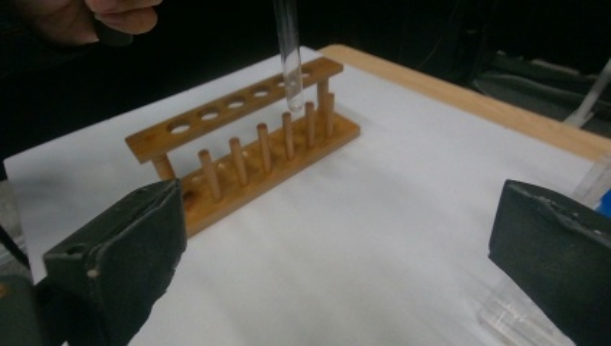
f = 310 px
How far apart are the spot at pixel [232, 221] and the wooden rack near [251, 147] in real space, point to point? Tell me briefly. approx 3.8 inches
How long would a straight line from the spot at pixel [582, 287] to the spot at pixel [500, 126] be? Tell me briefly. The distance is about 15.7 inches.
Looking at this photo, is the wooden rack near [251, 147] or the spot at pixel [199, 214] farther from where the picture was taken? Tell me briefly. It would be the wooden rack near [251, 147].
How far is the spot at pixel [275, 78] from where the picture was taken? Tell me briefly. Looks like 13.4 inches.
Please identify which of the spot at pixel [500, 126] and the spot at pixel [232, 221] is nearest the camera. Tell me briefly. The nearer one is the spot at pixel [232, 221].
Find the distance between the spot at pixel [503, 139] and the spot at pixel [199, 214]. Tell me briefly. Roughly 14.3 inches in a straight line.
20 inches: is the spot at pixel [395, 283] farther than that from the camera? nope
